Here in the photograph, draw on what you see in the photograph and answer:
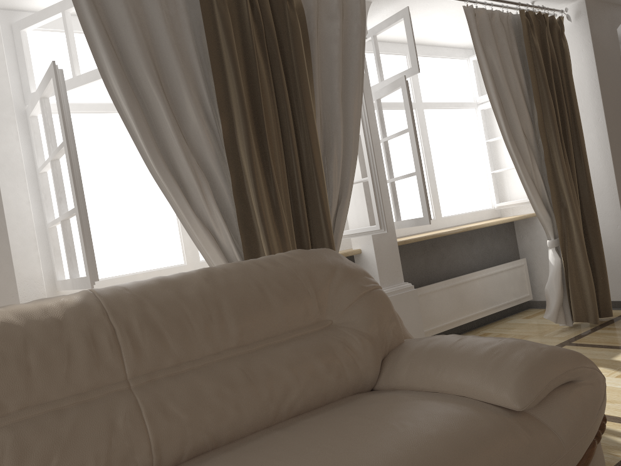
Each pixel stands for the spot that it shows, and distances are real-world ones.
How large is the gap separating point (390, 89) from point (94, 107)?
175 cm

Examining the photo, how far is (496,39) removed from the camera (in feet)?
12.2

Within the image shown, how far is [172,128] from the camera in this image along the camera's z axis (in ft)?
7.48

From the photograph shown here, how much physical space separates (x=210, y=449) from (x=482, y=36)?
319 centimetres

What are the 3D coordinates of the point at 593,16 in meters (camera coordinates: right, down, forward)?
(2.09, -1.59, 4.09)

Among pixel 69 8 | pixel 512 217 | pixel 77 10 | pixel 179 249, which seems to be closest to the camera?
pixel 77 10

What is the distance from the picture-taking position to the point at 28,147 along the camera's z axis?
9.05ft

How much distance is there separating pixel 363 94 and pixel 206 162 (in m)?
1.17

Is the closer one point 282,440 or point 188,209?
point 282,440

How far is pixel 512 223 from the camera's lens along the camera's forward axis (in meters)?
4.76

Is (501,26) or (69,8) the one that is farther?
(501,26)

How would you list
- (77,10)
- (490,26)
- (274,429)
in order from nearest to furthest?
(274,429) → (77,10) → (490,26)

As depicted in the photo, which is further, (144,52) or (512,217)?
(512,217)

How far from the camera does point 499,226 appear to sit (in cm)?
465

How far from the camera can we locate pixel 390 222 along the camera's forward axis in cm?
345

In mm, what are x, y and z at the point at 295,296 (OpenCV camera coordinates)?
(-46, 193, 1691)

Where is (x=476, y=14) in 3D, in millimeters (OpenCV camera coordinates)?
(1075, -1416, 3592)

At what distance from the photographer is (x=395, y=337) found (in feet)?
5.85

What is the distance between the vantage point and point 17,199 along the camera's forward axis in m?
2.61

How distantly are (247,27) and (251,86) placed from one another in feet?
0.85

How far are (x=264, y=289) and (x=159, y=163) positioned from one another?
89 cm

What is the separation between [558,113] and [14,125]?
3.34 m

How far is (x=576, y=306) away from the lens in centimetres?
375
